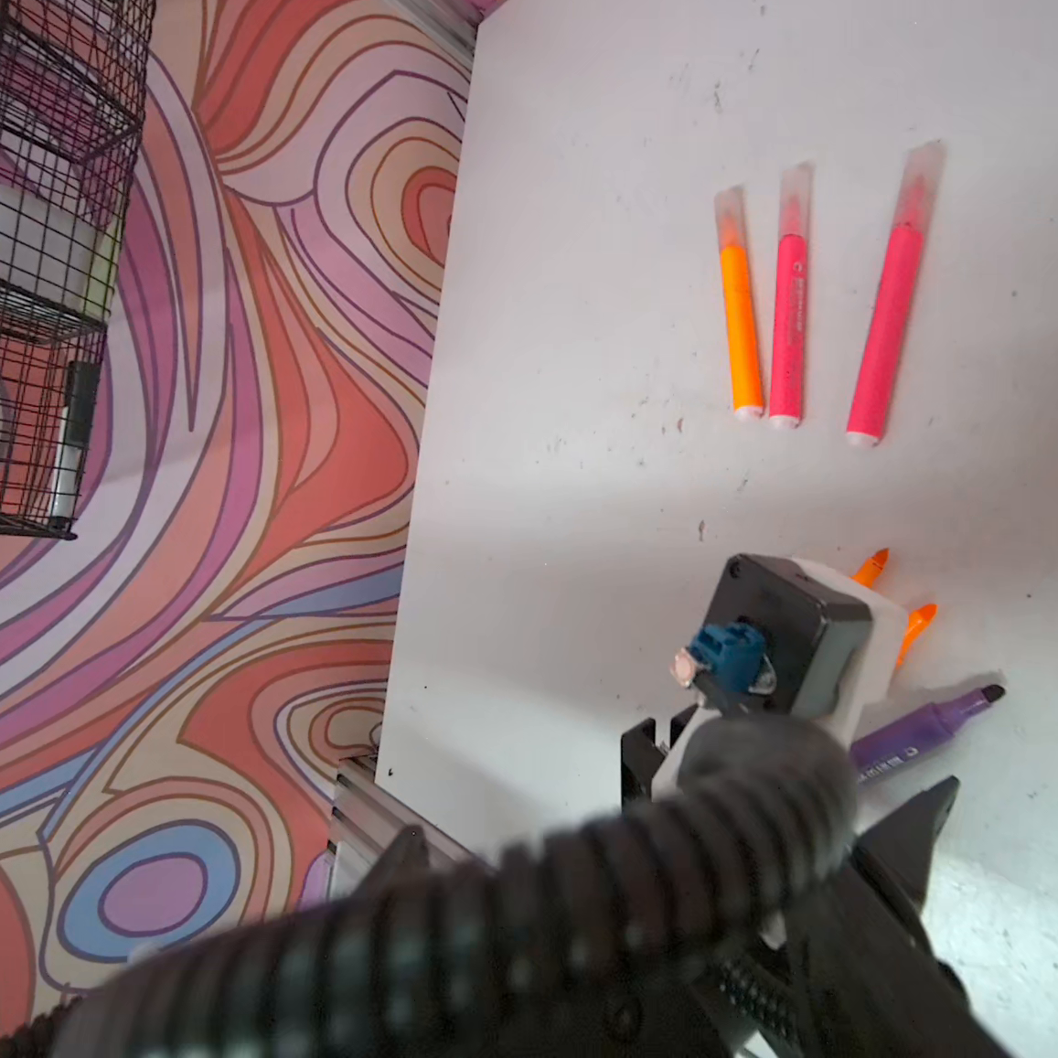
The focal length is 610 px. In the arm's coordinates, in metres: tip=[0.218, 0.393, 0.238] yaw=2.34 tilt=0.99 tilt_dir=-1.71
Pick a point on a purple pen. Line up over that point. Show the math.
Purple pen: pixel (883, 751)
Going straight down, the gripper lands at: (974, 750)
Error right in the picture ≈ -0.032 m
Error up in the picture ≈ -0.001 m
Picture right, in the arm's axes = (cos(yaw), sin(yaw)) = (cos(2.34), sin(2.34)) = (-0.696, 0.718)
Picture up, in the arm's axes = (-sin(yaw), cos(yaw)) = (-0.718, -0.696)
Move = error right × picture right + error up × picture up = -0.032 × (-0.696, 0.718) + (-0.001) × (-0.718, -0.696) = (0.023, -0.022) m
Target = tip + move = (0.218, 0.393) + (0.023, -0.022) = (0.241, 0.371) m
Length of the move = √(0.023² + (-0.022)²) = 0.032 m
Lined up before moving (within 0.02 m)? 0.032 ≥ 0.02, so no
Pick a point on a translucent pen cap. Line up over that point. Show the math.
Translucent pen cap: pixel (798, 179)
Going straight down, the gripper lands at: (974, 750)
Error right in the picture ≈ -0.048 m
Error up in the picture ≈ 0.283 m
Picture right, in the arm's axes = (cos(yaw), sin(yaw)) = (cos(2.34), sin(2.34)) = (-0.696, 0.718)
Picture up, in the arm's axes = (-sin(yaw), cos(yaw)) = (-0.718, -0.696)
Move = error right × picture right + error up × picture up = -0.048 × (-0.696, 0.718) + 0.283 × (-0.718, -0.696) = (-0.170, -0.231) m
Target = tip + move = (0.218, 0.393) + (-0.170, -0.231) = (0.048, 0.162) m
Length of the move = √((-0.170)² + (-0.231)²) = 0.287 m
Lined up before moving (within 0.02 m)? 0.287 ≥ 0.02, so no
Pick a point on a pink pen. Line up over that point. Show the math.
Pink pen: pixel (865, 431)
Going straight down, the gripper lands at: (974, 750)
Error right in the picture ≈ -0.026 m
Error up in the picture ≈ 0.135 m
Picture right, in the arm's axes = (cos(yaw), sin(yaw)) = (cos(2.34), sin(2.34)) = (-0.696, 0.718)
Picture up, in the arm's axes = (-sin(yaw), cos(yaw)) = (-0.718, -0.696)
Move = error right × picture right + error up × picture up = -0.026 × (-0.696, 0.718) + 0.135 × (-0.718, -0.696) = (-0.079, -0.113) m
Target = tip + move = (0.218, 0.393) + (-0.079, -0.113) = (0.139, 0.280) m
Length of the move = √((-0.079)² + (-0.113)²) = 0.138 m
Lined up before moving (within 0.02 m)? 0.138 ≥ 0.02, so no
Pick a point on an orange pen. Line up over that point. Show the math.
Orange pen: pixel (732, 206)
Going straight down, the gripper lands at: (974, 750)
Error right in the picture ≈ -0.090 m
Error up in the picture ≈ 0.288 m
Picture right, in the arm's axes = (cos(yaw), sin(yaw)) = (cos(2.34), sin(2.34)) = (-0.696, 0.718)
Picture up, in the arm's axes = (-sin(yaw), cos(yaw)) = (-0.718, -0.696)
Move = error right × picture right + error up × picture up = -0.090 × (-0.696, 0.718) + 0.288 × (-0.718, -0.696) = (-0.144, -0.265) m
Target = tip + move = (0.218, 0.393) + (-0.144, -0.265) = (0.074, 0.128) m
Length of the move = √((-0.144)² + (-0.265)²) = 0.302 m
Lined up before moving (within 0.02 m)? 0.302 ≥ 0.02, so no
